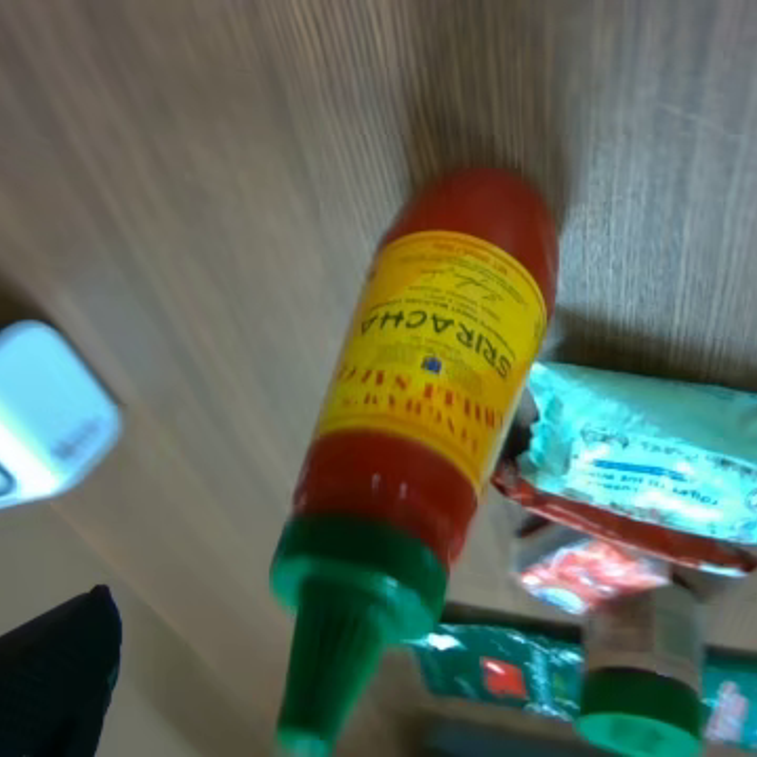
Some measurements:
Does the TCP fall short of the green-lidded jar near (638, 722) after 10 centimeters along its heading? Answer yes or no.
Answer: Yes.
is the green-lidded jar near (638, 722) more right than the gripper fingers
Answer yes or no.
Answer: Yes.
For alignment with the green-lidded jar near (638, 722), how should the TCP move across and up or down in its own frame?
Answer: Right: 9.5 centimeters, then down: 23.0 centimeters.
